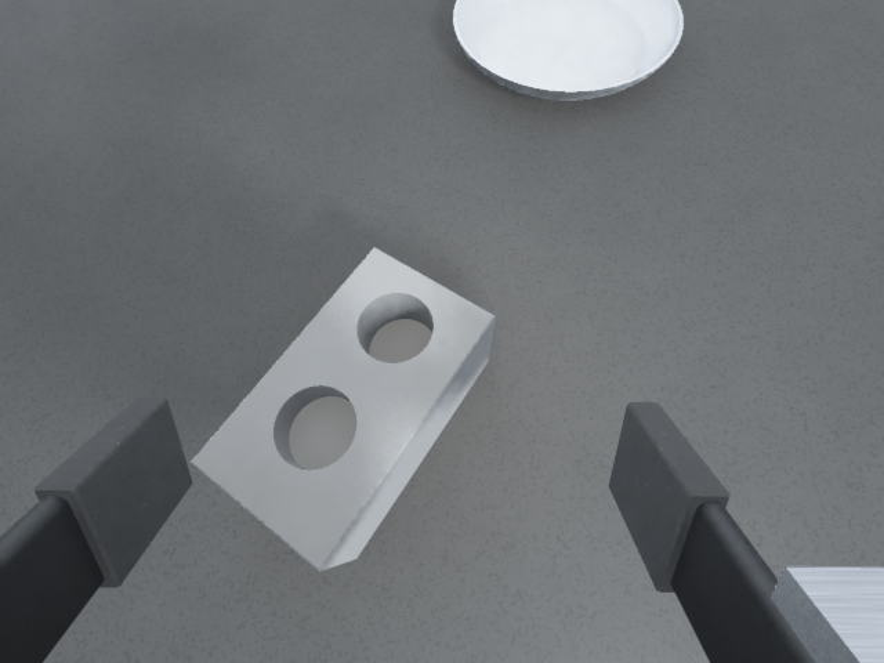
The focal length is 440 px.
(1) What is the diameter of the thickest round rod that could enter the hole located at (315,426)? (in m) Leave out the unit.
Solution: 0.024
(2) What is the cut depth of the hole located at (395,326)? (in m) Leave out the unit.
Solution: 0.020
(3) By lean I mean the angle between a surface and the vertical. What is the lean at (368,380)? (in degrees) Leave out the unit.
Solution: 90
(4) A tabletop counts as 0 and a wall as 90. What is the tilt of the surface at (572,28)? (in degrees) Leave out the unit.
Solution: 0
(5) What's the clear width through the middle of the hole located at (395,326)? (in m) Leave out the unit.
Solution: 0.024
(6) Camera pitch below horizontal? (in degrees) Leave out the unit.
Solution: 66
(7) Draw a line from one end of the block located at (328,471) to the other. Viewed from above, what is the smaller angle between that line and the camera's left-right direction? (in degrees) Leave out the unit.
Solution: 56
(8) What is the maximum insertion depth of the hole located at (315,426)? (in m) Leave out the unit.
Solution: 0.012
